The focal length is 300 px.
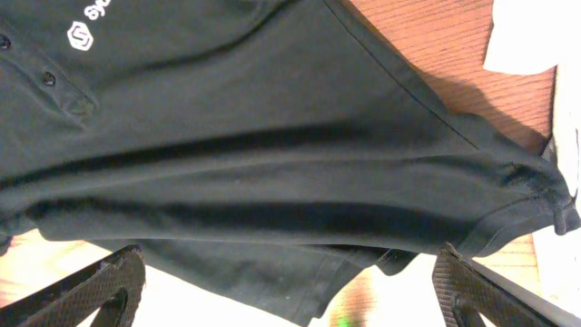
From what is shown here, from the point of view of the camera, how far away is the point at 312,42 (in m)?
0.241

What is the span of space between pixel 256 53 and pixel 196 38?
54mm

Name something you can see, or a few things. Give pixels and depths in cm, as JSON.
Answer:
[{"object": "fabric", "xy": [271, 136], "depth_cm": 27.2}]

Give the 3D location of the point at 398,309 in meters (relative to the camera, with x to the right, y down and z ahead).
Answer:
(0.123, 0.163, 0.324)

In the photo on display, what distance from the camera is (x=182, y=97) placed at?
0.272 meters

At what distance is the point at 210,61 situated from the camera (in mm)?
257

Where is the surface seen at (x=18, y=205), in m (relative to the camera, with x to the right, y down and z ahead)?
(-0.306, 0.049, 0.331)

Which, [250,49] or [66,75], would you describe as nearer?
[250,49]

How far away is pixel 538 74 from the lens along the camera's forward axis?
0.226m

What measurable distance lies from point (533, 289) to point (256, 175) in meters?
0.300

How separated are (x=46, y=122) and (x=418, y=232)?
1.279 ft

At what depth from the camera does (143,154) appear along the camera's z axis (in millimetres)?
295

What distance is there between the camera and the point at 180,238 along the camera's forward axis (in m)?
0.315

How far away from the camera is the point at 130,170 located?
0.977 feet

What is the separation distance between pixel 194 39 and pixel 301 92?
10.3 cm

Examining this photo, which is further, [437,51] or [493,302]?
[437,51]

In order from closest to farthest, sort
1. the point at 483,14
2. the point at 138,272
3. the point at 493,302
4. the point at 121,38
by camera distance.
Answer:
1. the point at 493,302
2. the point at 138,272
3. the point at 483,14
4. the point at 121,38

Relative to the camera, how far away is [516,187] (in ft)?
0.836
